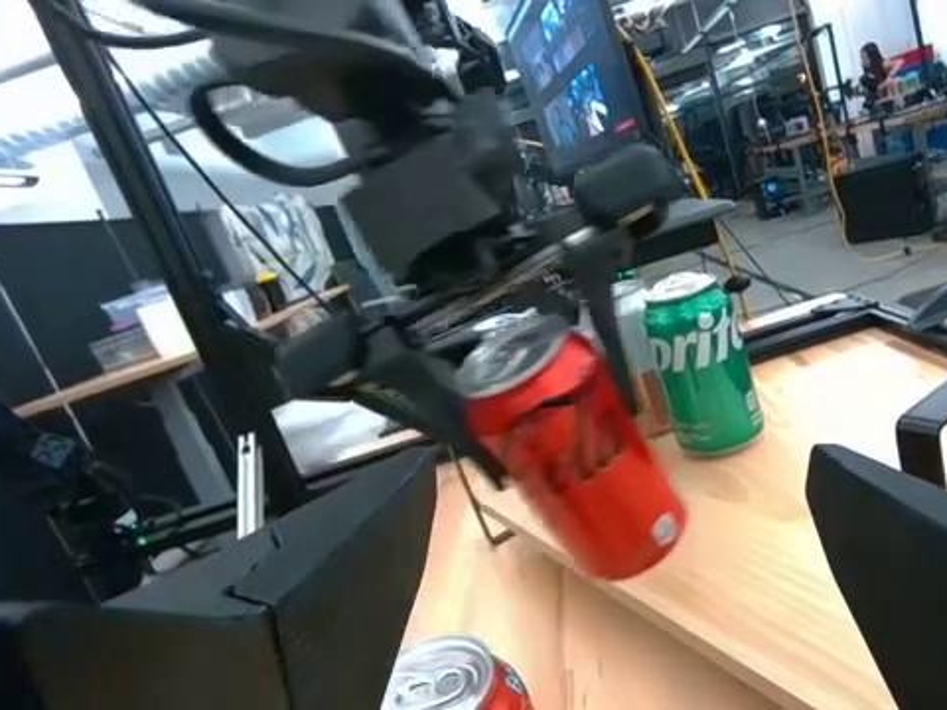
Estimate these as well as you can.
**hand lined up w/ the red can @ (584, 454) to within 37mm? (Y/N)**
N

**Along the approach direction, how far must the gripper still advance to reach the green Sprite can @ (703, 365)?**
~318mm

**How far to the left or right of where the gripper is pointing is the green Sprite can @ (703, 365)?**
right: 82mm

**Estimate how far from the lens the red can @ (584, 454) is.**
~271mm

